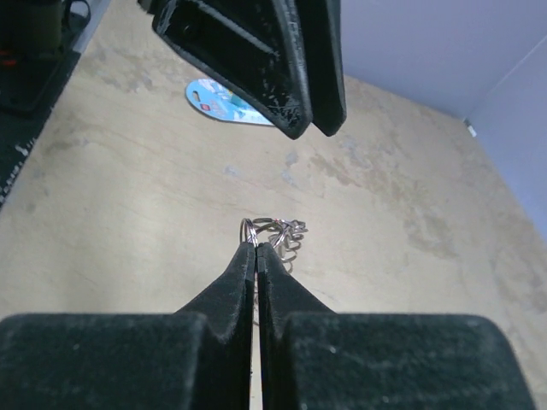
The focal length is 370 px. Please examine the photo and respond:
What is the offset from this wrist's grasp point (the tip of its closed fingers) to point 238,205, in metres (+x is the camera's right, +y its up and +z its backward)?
(-0.028, 0.017, -0.217)

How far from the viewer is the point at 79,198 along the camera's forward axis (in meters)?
0.297

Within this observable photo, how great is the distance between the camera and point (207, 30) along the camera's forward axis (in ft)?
0.557

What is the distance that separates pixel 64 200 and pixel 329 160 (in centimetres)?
31.5

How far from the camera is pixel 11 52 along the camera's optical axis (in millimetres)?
345

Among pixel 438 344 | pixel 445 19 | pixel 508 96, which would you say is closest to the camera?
pixel 438 344

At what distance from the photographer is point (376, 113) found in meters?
0.640

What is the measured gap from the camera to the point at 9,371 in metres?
0.030

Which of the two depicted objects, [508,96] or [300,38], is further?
[508,96]

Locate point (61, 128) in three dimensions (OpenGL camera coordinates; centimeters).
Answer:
(-19.6, 7.1, -33.5)

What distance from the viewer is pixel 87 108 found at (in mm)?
365

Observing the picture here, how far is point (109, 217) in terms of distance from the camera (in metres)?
0.298

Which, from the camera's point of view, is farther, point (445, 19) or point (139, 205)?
point (445, 19)

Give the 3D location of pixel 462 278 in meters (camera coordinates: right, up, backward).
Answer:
(0.223, -0.087, -0.443)

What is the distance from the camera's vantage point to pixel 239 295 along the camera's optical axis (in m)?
0.089

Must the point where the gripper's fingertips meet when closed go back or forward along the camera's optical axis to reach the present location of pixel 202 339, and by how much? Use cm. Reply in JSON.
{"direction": "back", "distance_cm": 11.5}

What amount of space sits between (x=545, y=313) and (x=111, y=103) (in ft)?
1.876

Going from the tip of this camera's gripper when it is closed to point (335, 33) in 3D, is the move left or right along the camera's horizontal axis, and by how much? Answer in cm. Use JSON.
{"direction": "right", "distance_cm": 3.6}

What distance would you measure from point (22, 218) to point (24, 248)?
0.089ft

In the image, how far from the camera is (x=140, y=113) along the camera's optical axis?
15.50 inches

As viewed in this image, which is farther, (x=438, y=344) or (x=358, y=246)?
(x=358, y=246)

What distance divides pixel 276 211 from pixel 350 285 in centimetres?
10.4

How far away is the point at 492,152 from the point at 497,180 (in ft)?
0.390

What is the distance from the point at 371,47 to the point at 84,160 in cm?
57.6

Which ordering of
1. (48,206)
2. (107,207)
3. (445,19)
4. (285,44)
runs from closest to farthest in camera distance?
(285,44) → (48,206) → (107,207) → (445,19)

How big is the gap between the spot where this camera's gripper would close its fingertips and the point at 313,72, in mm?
93

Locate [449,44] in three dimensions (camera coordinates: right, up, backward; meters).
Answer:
(0.334, 0.303, -0.715)
